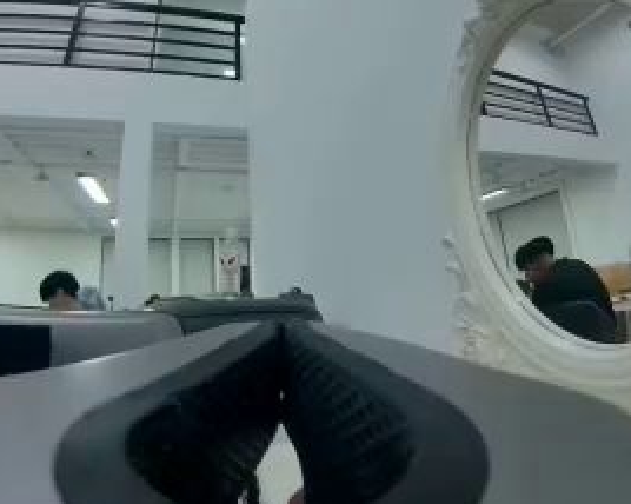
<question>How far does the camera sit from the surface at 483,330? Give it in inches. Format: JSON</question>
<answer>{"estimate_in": 27.4}</answer>
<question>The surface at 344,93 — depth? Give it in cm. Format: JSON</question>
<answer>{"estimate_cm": 118.3}</answer>
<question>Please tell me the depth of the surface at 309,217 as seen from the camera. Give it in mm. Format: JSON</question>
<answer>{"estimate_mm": 1568}</answer>
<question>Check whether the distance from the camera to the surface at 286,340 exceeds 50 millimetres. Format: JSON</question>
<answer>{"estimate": true}</answer>
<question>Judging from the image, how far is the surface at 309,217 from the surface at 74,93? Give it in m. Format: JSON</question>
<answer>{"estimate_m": 2.287}</answer>
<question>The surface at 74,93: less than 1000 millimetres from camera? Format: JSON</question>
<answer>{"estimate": false}</answer>
